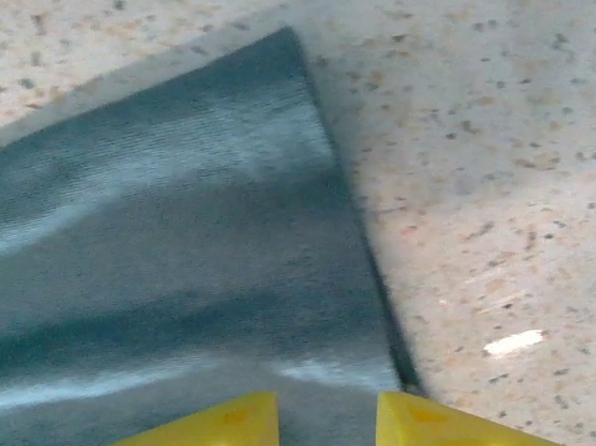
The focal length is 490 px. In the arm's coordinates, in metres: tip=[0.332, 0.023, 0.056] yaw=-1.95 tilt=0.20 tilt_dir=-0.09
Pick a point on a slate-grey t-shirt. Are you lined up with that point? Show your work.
Slate-grey t-shirt: pixel (146, 242)
Spot straight below the gripper: (334, 320)
Offset right in the picture ≈ -0.053 m
Offset up in the picture ≈ 0.021 m
Picture right, in the arm's axes = (cos(yaw), sin(yaw)) = (cos(-1.95), sin(-1.95)) = (-0.370, -0.929)
Picture up, in the arm's axes = (-sin(yaw), cos(yaw)) = (0.929, -0.370)
Move = offset right × picture right + offset up × picture up = -0.053 × (-0.370, -0.929) + 0.021 × (0.929, -0.370) = (0.039, 0.041) m
Target = tip + move = (0.332, 0.023) + (0.039, 0.041) = (0.371, 0.064) m
Length of the move = √(0.039² + 0.041²) = 0.057 m
Lined up (within 0.02 m)? 0.057 ≥ 0.02, so no
